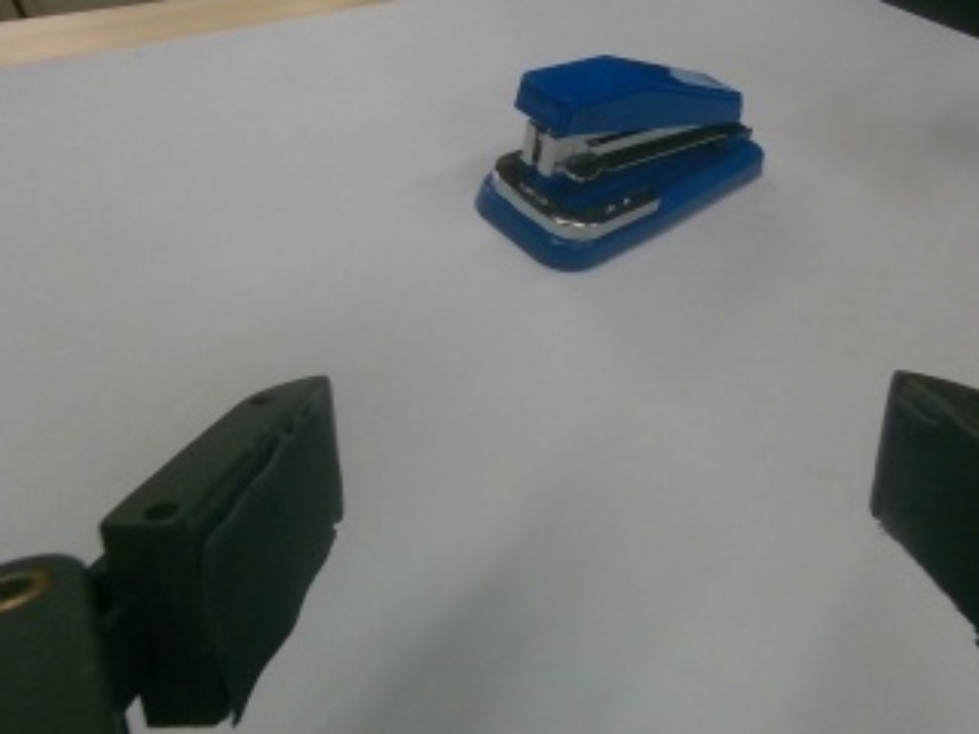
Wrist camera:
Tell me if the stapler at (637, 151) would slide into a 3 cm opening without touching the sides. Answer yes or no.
No
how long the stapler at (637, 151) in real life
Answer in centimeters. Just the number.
11.0
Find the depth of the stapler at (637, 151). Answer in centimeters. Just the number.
25.3
